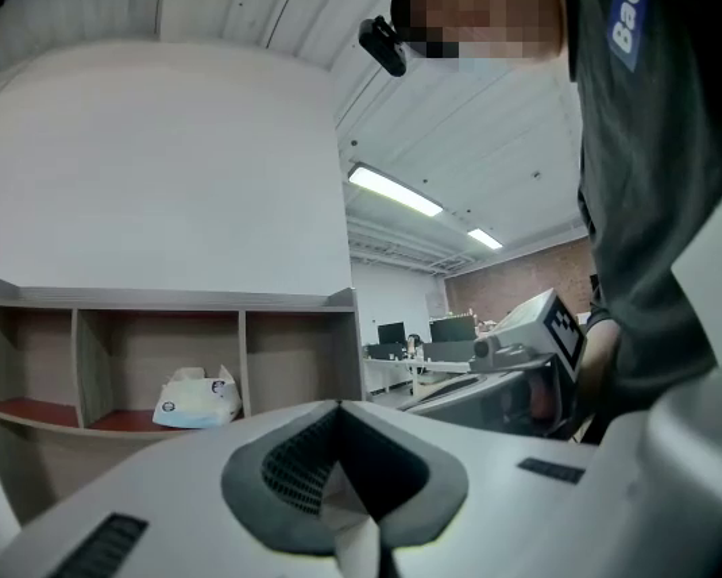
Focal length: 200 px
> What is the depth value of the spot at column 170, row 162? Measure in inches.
15.7 inches
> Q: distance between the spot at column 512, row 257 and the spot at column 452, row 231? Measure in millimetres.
2055 millimetres
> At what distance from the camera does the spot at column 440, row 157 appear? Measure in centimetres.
197.1 centimetres
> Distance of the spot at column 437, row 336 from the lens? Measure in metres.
2.591 metres
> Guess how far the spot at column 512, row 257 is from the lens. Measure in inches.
171.2 inches
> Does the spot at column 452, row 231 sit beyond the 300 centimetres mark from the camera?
yes
